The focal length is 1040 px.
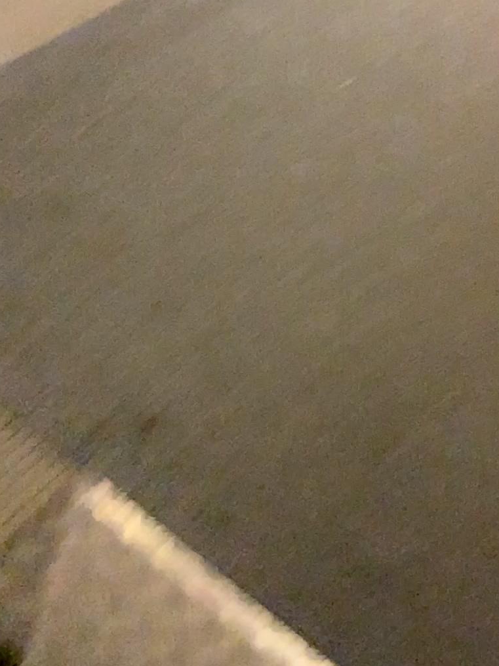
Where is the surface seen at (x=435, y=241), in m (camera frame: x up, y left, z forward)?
(0.18, -0.37, 2.06)

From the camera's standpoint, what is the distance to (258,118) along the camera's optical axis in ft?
7.52

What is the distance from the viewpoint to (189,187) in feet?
6.99

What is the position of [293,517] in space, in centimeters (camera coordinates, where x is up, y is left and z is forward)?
(-28, -7, 165)

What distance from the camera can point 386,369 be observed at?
72.6 inches

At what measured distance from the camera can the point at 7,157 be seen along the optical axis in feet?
7.06

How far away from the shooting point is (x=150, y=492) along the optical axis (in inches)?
65.4

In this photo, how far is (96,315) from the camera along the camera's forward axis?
1890 millimetres

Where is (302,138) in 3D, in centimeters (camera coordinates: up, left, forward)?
(43, -12, 226)

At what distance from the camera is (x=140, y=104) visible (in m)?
2.30

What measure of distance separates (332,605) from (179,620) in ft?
0.72

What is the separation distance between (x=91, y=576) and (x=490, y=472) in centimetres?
65

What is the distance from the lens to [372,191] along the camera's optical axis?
2.15 m

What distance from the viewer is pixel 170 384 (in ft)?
5.90
